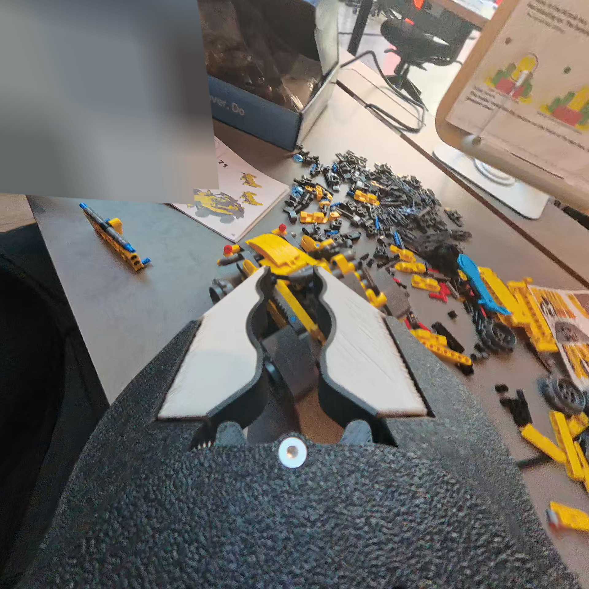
Operator: I need to know which of the blue box located at (x=255, y=108) and the monitor stand located at (x=497, y=185) is farther from the camera.
A) the monitor stand
B) the blue box
Robot: A
Operator: I'd like to know the distance between the blue box located at (x=255, y=108) and the monitor stand located at (x=497, y=185).
A) 18.1 inches
B) 25.8 inches
Robot: A
Operator: If you measured from the camera, would point (x=199, y=350) or point (x=140, y=313) be closer?
A) point (x=199, y=350)
B) point (x=140, y=313)
Robot: A
Operator: Point (x=313, y=320) is how far from the camera?
A) 1.7 inches
B) 7.6 inches
C) 3.6 inches
Robot: B
Operator: Estimate depth: point (x=537, y=49).
A) 24.9 inches
B) 12.9 inches
Robot: B
